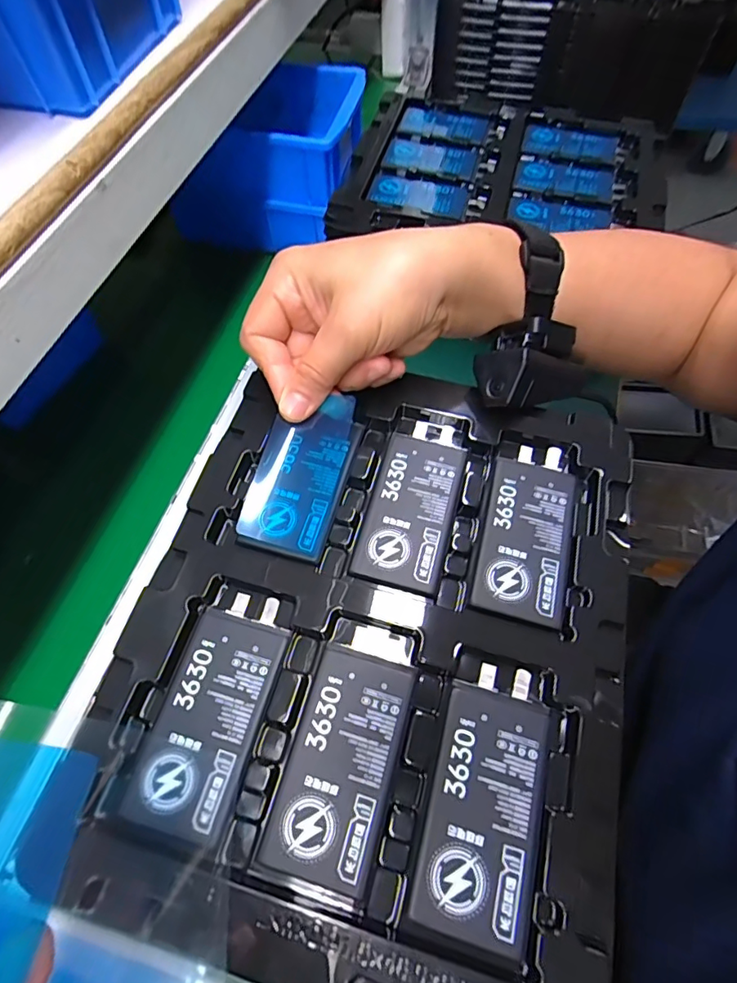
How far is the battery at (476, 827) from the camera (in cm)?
20.1
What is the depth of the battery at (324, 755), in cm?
21.0
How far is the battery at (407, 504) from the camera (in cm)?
26.4
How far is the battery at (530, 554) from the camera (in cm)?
25.7
